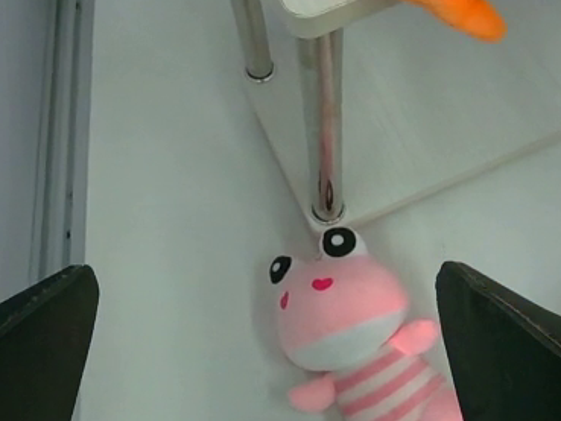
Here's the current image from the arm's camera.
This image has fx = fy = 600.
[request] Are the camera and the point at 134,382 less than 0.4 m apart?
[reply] no
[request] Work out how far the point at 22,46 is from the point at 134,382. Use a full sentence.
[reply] The direct distance between the point at 22,46 and the point at 134,382 works out to 0.407 m.
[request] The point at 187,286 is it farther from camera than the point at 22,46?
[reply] no
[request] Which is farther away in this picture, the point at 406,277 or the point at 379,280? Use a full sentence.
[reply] Of the point at 406,277 and the point at 379,280, the one with the larger depth is the point at 406,277.
